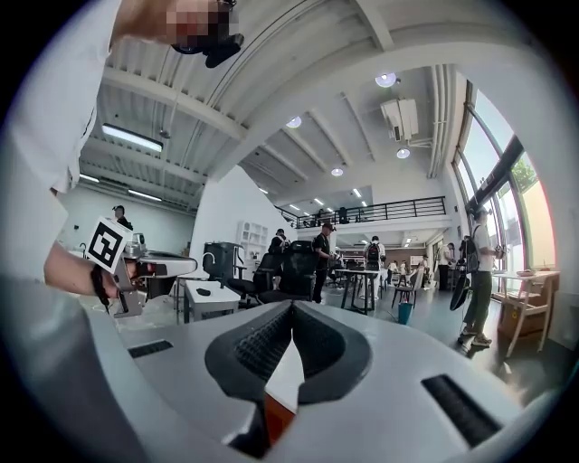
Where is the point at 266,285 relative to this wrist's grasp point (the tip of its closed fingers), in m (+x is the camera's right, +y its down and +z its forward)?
(-0.326, 0.619, 1.541)

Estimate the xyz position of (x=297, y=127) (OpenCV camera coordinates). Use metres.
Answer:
(0.195, -4.643, 5.220)

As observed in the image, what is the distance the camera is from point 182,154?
2.135 metres

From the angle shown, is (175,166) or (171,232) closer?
(175,166)

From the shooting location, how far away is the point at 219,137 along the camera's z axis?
184.6cm

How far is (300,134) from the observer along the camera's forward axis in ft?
18.197

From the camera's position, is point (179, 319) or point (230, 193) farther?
point (230, 193)

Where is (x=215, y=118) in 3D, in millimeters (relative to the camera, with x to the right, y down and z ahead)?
(-1017, -1499, 1355)

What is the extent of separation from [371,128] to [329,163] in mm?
3048

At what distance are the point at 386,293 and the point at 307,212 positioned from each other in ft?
25.014

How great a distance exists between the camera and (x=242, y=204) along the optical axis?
417.0 centimetres

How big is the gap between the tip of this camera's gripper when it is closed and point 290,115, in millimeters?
1758

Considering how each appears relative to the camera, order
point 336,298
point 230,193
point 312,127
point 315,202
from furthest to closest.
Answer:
point 315,202
point 312,127
point 230,193
point 336,298

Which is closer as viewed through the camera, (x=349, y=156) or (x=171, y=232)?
(x=171, y=232)

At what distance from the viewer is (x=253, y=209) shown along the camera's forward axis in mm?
4462

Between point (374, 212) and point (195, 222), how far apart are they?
686.9cm

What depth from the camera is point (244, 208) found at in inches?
166.07

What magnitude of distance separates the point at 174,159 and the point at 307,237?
22.343 ft

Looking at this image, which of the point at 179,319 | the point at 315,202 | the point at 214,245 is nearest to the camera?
the point at 179,319

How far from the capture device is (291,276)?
1826 mm

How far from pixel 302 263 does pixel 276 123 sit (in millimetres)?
1815

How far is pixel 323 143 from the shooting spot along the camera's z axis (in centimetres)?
589.0

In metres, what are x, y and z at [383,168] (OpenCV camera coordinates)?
(4.559, -3.216, 5.811)

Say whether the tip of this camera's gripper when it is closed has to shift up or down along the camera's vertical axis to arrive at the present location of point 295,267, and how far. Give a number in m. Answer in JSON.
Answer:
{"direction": "down", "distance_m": 0.433}

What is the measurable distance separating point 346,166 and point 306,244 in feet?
23.003

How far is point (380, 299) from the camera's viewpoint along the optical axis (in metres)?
2.961

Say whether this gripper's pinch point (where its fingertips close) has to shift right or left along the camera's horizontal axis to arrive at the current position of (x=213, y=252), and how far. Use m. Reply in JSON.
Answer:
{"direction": "left", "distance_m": 1.487}
